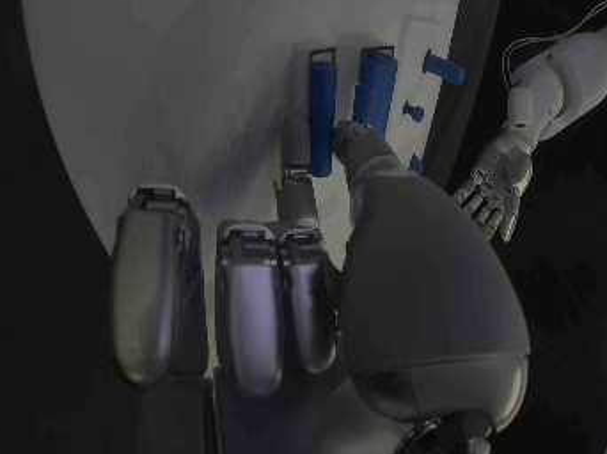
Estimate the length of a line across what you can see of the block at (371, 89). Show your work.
Real span ≈ 2.4 cm
Edge pixels: (355, 87), (392, 93)
Span in pixels = √((392 − 355)² + (93 − 87)²) = 37 px
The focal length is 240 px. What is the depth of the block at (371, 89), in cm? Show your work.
Depth = focal length × real span ÷ span in pixels = 240 × 2.4 ÷ 37 = 15.6 cm
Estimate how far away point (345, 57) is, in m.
0.13
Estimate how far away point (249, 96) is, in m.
0.11
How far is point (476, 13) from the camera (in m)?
0.35
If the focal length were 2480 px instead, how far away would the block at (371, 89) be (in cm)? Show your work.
Depth = focal length × real span ÷ span in pixels = 2480 × 2.4 ÷ 37 = 160.9 cm
